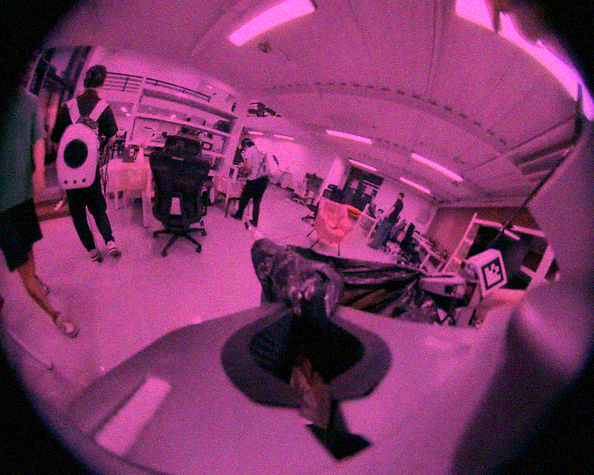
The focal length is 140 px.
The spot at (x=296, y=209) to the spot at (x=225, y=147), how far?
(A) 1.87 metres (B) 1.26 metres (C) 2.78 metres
(C) 2.78 metres
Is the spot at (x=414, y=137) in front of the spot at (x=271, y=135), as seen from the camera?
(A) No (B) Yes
(B) Yes
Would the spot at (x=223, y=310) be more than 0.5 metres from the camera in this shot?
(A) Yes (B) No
(A) Yes
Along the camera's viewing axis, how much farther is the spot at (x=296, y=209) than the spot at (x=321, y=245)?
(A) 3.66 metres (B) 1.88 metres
(B) 1.88 metres
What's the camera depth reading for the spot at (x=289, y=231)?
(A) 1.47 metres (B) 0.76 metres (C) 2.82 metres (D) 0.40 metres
(C) 2.82 metres
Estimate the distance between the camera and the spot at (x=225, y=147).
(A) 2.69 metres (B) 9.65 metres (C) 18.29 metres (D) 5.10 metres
(A) 2.69 metres
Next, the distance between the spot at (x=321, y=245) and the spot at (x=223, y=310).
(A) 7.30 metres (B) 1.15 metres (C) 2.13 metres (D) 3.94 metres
(C) 2.13 metres
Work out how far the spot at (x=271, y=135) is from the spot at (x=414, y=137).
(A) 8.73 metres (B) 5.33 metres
(B) 5.33 metres
